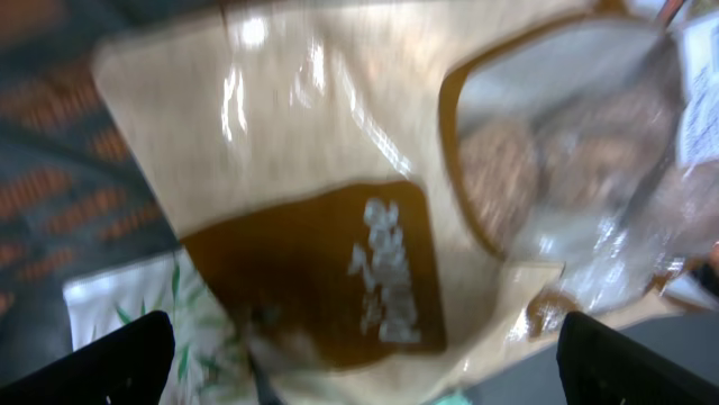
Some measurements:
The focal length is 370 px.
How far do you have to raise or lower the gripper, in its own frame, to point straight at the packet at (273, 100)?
It's 2.2 in up in the gripper's frame.

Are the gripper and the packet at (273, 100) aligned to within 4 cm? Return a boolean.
false

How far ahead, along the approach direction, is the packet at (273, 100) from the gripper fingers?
The packet at (273, 100): 0.8 in.

